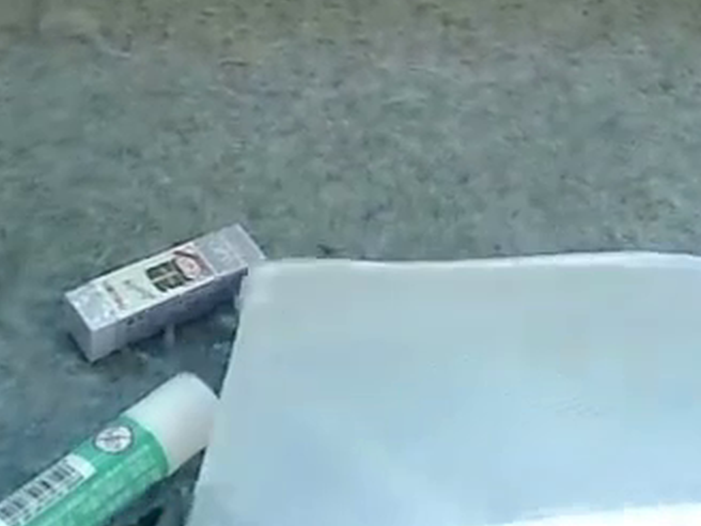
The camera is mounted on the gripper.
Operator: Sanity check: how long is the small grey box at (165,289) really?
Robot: around 0.064 meters
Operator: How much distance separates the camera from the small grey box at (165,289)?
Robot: That's 0.272 meters.
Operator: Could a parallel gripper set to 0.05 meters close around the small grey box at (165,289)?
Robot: yep
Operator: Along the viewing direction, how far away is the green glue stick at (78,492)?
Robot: The camera is 0.230 meters from the green glue stick at (78,492).
